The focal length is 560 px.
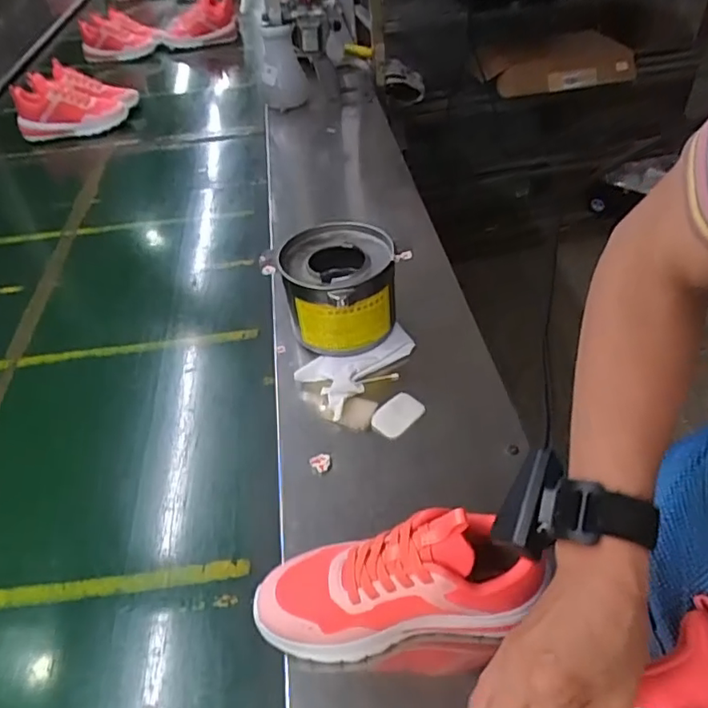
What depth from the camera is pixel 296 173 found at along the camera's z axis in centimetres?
143.6

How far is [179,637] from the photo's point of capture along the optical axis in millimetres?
503

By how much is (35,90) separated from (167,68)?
62.3 cm

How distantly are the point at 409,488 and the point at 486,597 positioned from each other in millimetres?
177

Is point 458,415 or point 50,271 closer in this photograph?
point 458,415

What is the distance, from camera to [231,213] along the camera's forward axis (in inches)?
41.00

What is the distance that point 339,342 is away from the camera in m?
0.69

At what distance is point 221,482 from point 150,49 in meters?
1.65

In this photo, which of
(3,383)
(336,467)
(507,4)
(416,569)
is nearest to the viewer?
(416,569)

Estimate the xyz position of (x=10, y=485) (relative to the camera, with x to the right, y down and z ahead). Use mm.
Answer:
(-403, 154, 658)

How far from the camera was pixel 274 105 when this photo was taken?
53.41 inches

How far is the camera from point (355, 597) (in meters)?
0.42

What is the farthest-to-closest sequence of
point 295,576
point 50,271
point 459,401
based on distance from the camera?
point 50,271, point 459,401, point 295,576

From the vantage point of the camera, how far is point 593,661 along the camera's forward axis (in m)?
0.28

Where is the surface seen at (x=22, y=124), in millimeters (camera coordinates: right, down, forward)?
(-763, -527, 1290)

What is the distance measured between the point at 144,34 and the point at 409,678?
1.95 meters

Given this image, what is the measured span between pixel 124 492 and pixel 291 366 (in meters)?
0.25

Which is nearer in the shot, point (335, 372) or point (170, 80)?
point (335, 372)

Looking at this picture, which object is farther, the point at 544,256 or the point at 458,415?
the point at 544,256

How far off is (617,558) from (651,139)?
185.9 centimetres

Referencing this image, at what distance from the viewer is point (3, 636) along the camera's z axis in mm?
521

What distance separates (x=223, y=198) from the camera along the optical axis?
107.3cm

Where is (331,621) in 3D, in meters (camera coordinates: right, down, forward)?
(-0.017, 0.203, 0.428)
